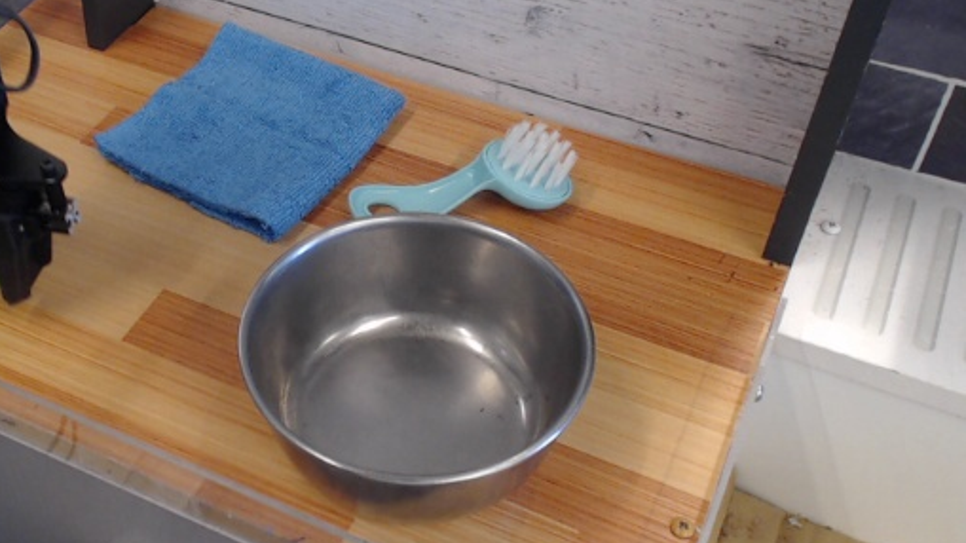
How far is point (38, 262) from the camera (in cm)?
46.3
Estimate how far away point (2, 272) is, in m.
0.440
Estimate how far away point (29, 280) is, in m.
0.444
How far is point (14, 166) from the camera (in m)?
0.416
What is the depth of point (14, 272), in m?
0.438
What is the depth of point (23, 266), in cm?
43.6
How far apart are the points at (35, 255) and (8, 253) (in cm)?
2.9
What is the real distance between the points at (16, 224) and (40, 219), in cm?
1.0
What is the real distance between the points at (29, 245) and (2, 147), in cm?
3.8
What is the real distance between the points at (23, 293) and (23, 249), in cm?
2.6
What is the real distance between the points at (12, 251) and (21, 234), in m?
0.008
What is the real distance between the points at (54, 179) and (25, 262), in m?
0.042
